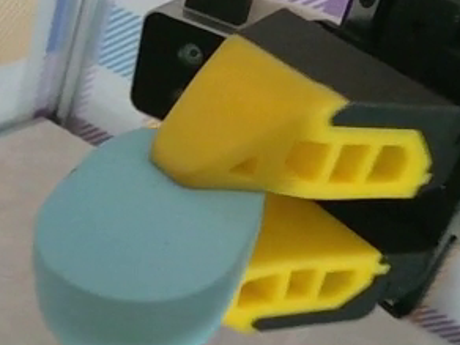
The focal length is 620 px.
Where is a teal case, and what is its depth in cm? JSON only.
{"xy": [136, 281], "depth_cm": 10.8}
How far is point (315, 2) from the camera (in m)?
0.721
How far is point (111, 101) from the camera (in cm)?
86.9
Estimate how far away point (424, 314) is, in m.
0.776
